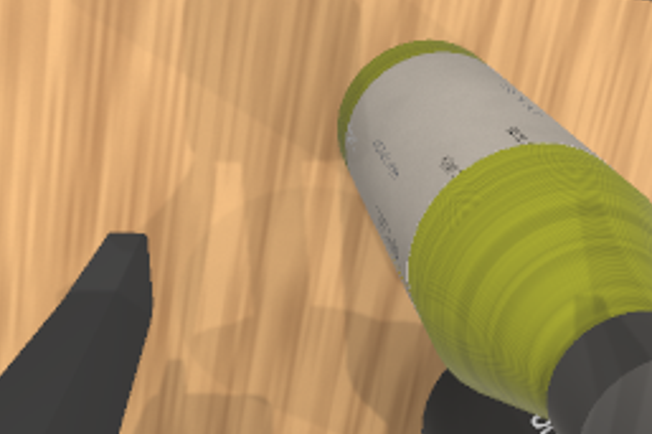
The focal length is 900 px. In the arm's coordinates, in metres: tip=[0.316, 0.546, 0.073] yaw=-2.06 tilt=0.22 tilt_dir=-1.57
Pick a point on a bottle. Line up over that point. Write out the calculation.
Bottle: at (531, 267)
Going straight down, the gripper lands at: (282, 17)
Error right in the image ≈ 0.032 m
Error up in the image ≈ -0.020 m
Image right, in the arm's axes = (cos(yaw), sin(yaw)) = (cos(-2.06), sin(-2.06)) = (-0.470, -0.883)
Image up, in the arm's axes = (-sin(yaw), cos(yaw)) = (0.883, -0.470)
Move = error right · image right + error up · image up = 0.032 · (-0.470, -0.883) + (-0.020) · (0.883, -0.470) = (-0.033, -0.019) m
Goal = tip + move = (0.316, 0.546) + (-0.033, -0.019) = (0.283, 0.527) m
Length of the move = √((-0.033)² + (-0.019)²) = 0.038 m
Lined up before moving (within 0.02 m)? 0.038 ≥ 0.02, so no
